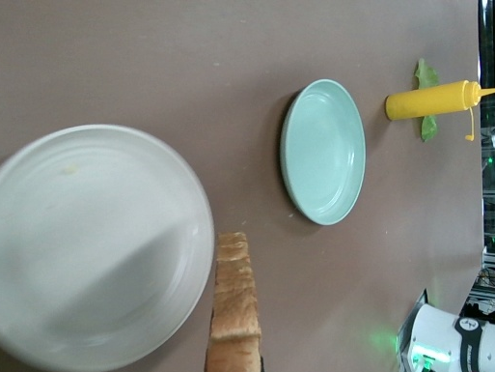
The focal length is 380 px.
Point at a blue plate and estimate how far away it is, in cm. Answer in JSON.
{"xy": [322, 140], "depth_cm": 55.7}
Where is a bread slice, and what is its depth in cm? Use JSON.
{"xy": [233, 369], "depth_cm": 12.4}
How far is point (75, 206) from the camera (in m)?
0.302
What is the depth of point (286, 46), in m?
0.489
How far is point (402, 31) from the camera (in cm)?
75.4
